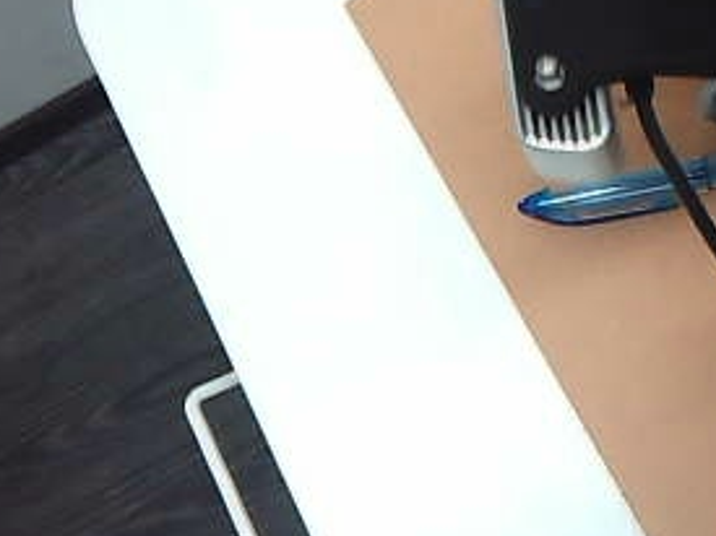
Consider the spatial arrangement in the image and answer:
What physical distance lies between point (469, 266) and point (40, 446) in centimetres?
95.9

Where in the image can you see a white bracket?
(259, 490)

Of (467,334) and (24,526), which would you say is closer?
(467,334)

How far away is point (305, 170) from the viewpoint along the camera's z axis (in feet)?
1.479

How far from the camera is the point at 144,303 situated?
1.275 m

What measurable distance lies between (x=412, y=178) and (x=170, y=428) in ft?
2.799

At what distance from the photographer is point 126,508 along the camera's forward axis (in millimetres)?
1244

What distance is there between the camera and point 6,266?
4.407ft

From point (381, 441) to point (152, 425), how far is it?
0.859m

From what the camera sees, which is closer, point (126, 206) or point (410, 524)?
point (410, 524)

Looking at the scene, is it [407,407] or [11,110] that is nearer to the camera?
[407,407]

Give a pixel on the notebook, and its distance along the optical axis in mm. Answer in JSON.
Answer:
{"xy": [673, 425], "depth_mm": 381}

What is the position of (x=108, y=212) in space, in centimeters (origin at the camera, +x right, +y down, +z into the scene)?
(-25.8, -6.0, 131.0)

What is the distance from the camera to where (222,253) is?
45.8 centimetres

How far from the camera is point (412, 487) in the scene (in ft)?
1.357

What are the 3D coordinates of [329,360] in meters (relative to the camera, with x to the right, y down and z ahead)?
(-0.010, 0.033, 0.434)

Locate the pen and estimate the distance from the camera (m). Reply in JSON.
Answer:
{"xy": [607, 199], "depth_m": 0.390}

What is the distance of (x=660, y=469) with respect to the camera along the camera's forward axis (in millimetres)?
381

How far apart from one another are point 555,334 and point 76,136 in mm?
1021

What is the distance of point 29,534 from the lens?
1.279 m
